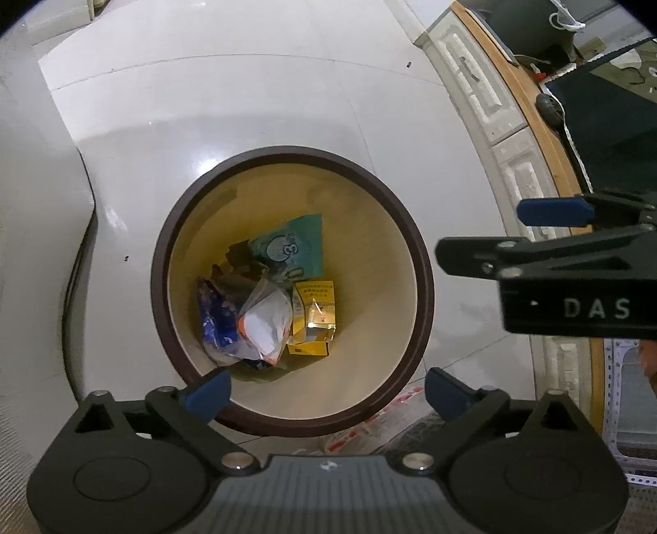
(1) At which pixel can you see the yellow box, and how far away, in millimetres?
Solution: x=313, y=315, 403 mm
